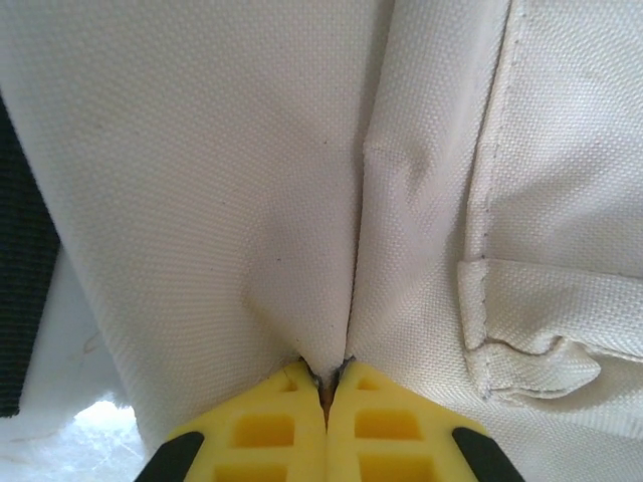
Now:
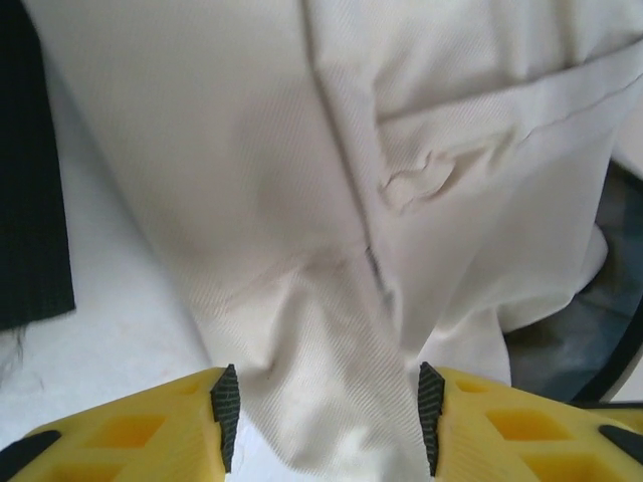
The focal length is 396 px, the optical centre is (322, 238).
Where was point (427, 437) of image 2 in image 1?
on the gripper
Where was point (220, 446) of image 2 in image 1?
on the gripper
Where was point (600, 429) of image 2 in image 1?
on the gripper
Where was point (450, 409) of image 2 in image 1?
on the gripper
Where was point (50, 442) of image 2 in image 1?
on the gripper
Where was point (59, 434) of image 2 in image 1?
on the gripper
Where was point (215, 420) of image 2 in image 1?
on the gripper
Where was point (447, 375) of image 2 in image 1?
on the gripper
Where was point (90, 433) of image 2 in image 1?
on the gripper
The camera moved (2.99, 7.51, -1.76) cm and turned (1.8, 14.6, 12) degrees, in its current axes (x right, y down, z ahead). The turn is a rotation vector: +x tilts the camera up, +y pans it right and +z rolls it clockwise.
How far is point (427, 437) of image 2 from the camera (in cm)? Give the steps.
Match in image 1: it moves with the camera, so can't triangulate
Depth by eye ≈ 8.9 cm
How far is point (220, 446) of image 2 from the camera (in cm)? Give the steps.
Match in image 1: it moves with the camera, so can't triangulate
Depth by eye ≈ 8.1 cm
